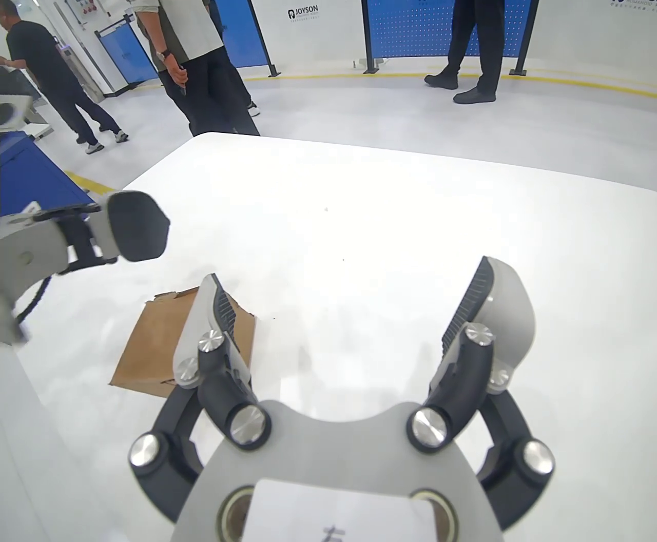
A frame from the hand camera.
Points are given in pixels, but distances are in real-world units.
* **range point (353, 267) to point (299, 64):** 371.8 centimetres
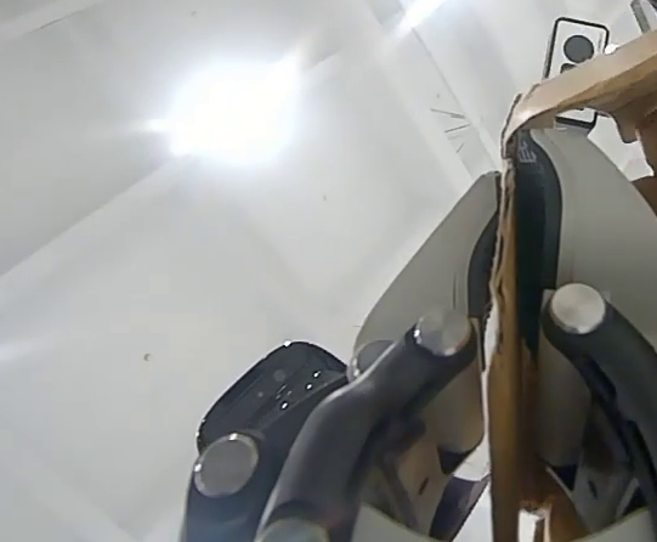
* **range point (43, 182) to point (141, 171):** 51.7 centimetres
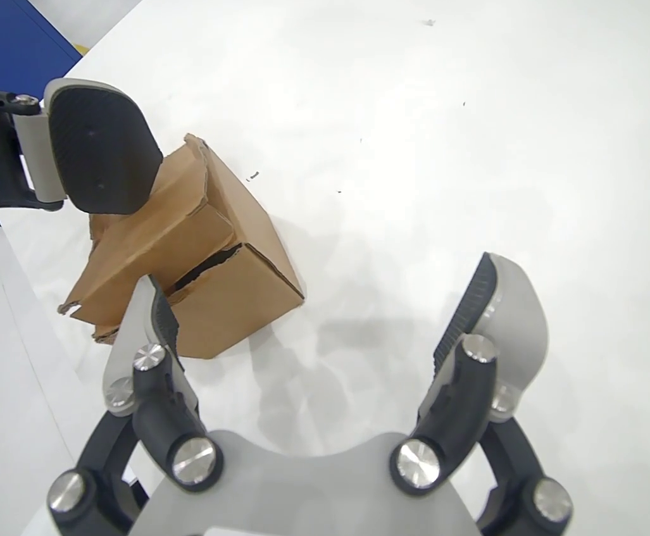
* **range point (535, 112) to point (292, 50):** 22.8 centimetres
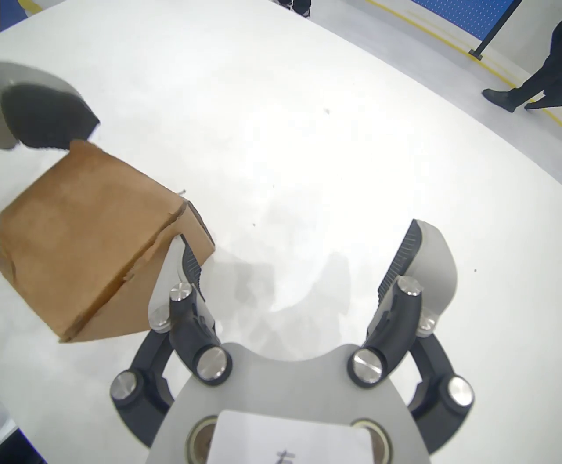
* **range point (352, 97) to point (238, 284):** 29.3 centimetres
